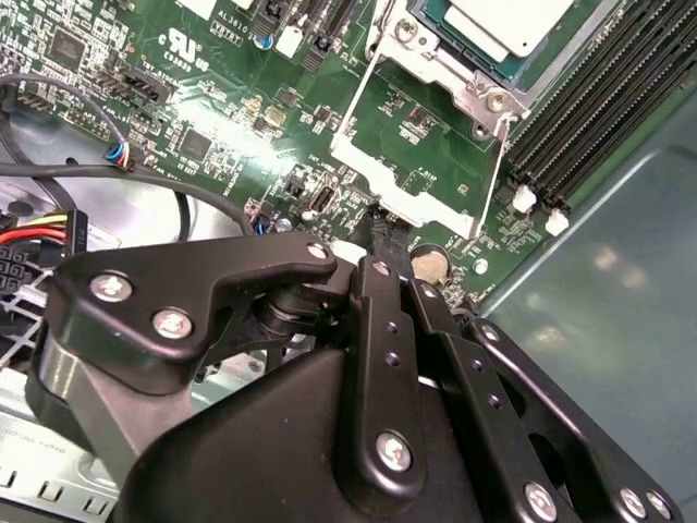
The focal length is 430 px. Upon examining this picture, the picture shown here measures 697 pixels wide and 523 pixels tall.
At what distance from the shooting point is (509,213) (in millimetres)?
205

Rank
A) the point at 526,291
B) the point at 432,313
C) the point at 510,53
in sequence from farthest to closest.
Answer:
the point at 526,291
the point at 510,53
the point at 432,313

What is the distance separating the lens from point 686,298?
17.1 centimetres

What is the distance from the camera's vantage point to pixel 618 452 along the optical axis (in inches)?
3.75

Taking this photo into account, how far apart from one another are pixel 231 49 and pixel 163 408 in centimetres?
14.7

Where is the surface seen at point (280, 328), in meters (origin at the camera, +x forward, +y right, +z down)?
(0.113, -0.017, 0.018)

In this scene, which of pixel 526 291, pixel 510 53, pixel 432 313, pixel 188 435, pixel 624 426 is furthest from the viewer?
pixel 624 426

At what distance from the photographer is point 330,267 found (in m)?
0.12

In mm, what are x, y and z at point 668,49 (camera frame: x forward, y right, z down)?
(167, 126, -82)

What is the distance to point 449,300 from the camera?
231 millimetres

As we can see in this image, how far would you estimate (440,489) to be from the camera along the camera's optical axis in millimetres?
70

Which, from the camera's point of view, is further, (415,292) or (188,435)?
(415,292)

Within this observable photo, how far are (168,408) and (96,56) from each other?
0.16 metres

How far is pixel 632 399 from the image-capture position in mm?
228

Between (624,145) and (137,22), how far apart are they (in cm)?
20.8

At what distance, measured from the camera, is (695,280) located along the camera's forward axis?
0.526 feet

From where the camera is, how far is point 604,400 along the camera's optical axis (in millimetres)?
223

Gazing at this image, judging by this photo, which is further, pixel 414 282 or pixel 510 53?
pixel 510 53

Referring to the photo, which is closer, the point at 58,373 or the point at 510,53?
the point at 58,373

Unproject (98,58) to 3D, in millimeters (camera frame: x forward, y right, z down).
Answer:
(170, -99, -80)

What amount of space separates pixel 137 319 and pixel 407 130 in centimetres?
14.6

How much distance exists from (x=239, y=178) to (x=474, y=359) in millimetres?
138

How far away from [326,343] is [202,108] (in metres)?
0.12
